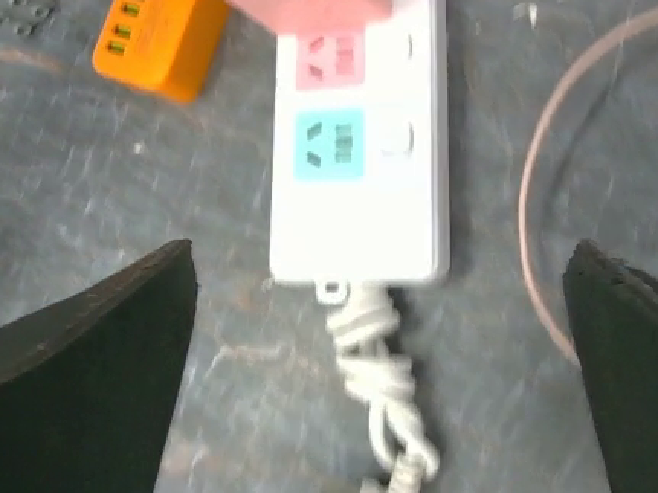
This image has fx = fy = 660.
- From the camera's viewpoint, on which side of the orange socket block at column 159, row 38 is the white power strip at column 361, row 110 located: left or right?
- right
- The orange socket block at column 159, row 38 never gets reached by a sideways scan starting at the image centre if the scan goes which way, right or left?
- right
